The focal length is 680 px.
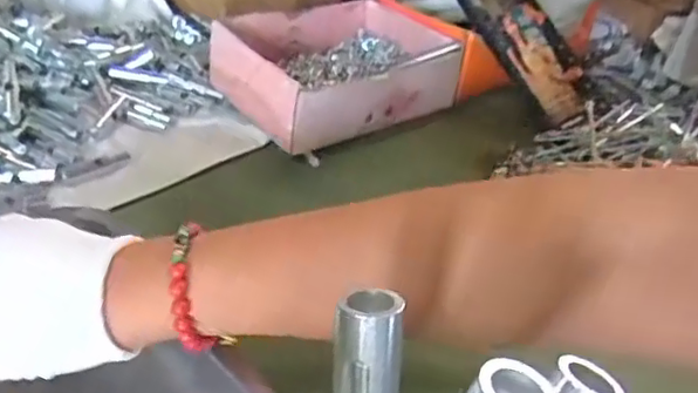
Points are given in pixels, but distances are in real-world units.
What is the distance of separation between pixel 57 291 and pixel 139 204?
165 mm

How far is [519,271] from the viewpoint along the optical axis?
30.6cm

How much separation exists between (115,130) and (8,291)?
0.236 meters

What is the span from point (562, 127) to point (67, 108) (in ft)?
1.303

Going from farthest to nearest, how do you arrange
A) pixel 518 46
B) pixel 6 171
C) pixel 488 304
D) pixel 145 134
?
pixel 518 46, pixel 145 134, pixel 6 171, pixel 488 304

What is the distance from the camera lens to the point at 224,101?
57.1 centimetres

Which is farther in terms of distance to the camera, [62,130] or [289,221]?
[62,130]

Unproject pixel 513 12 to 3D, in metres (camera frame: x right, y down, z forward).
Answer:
(0.138, -0.154, 0.602)

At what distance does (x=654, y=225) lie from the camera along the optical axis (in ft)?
0.936

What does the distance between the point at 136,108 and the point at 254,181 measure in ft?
0.424

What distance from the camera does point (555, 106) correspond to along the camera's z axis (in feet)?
1.911

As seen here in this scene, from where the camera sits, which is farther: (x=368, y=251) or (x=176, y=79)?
(x=176, y=79)

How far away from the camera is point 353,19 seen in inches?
25.47

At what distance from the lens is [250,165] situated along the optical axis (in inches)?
19.86

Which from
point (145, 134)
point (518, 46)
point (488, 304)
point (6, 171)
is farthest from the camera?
point (518, 46)

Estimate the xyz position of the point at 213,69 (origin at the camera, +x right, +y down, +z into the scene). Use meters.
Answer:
(-0.113, -0.104, 0.568)

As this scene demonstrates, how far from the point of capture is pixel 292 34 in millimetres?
610

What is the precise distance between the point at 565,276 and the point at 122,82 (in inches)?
16.32

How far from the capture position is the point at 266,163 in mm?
514

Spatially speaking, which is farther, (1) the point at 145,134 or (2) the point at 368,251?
(1) the point at 145,134

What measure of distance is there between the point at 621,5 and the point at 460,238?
506mm

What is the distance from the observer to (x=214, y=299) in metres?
0.317

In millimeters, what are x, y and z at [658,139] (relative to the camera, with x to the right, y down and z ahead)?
(239, -43, 551)
